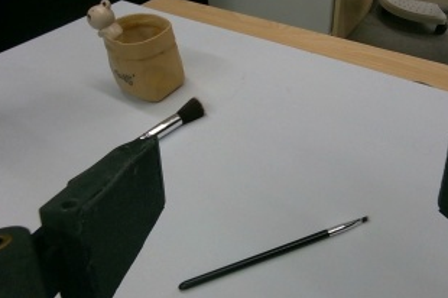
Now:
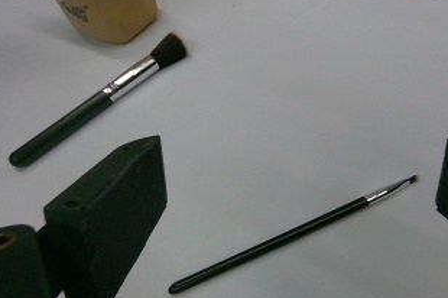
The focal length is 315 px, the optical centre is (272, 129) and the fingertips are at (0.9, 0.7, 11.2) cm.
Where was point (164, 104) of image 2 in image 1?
[183, 151]
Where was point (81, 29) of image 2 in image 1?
[125, 89]
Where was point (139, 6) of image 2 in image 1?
[172, 76]
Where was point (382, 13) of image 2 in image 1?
[358, 91]
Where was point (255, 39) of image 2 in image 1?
[258, 106]
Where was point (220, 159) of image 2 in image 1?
[223, 194]
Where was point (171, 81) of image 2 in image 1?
[190, 134]
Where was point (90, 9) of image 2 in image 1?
[136, 77]
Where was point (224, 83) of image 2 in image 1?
[231, 138]
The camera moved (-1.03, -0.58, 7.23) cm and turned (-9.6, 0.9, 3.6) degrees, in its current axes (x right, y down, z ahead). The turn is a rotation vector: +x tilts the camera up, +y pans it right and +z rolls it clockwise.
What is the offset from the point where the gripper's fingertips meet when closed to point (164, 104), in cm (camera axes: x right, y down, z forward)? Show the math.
In image 1: (183, 151)
Lens distortion: small, but the parallax is too slight for a reliable depth
Depth: about 23.4 cm
Right of the camera = (x - centre x) * depth / focal length = (164 - 272) * 23.4 / 315 = -8.0 cm
Down from the camera = (y - centre y) * depth / focal length = (104 - 129) * 23.4 / 315 = -1.9 cm
Offset = (right, down, depth) - fingertips = (-8.0, -1.9, 23.4) - (0.9, 0.7, 11.2) = (-8.9, -2.6, 12.2) cm
Would the fingertips close on that exact spot? no
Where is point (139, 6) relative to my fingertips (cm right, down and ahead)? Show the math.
In image 1: (172, 76)
Lens distortion: small
Corrected for the turn = (172, 76) rotated by (9.6, -0.9, -3.6) degrees = (157, 26)
Parallax in y = 26 - 6 = 20 px
Pixels from centre = 26 - 129 = -103 px
Depth = (focal length * move down - pixels from centre * move ahead) / parallax = (315 * (-0.58) - (-103) * 7.23) / 20 = (-182.7 - (-744.69)) / 20 = 561.99 / 20 = 28.1 cm
Right of the camera = (x - centre x) * depth / focal length = (139 - 272) * 28.1 / 315 = -11.9 cm
Down from the camera = (y - centre y) * depth / focal length = (6 - 129) * 28.1 / 315 = -11.0 cm
Offset = (right, down, depth) - fingertips = (-11.9, -11.0, 28.1) - (0.9, 0.7, 11.2) = (-12.8, -11.7, 16.9) cm
Would the fingertips close on that exact spot? no
